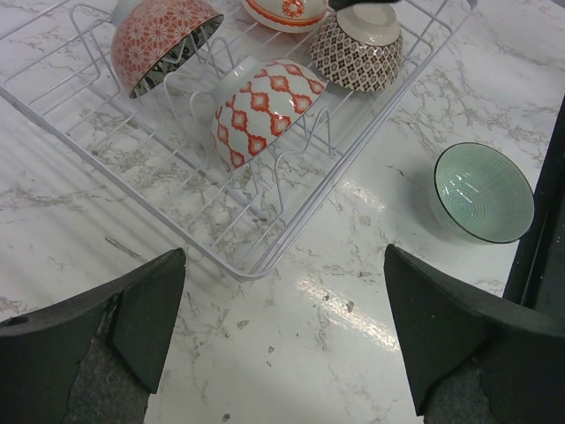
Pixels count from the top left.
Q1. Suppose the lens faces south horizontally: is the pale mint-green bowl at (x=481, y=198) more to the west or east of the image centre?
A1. west

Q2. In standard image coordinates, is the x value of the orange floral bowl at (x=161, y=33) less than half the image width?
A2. yes

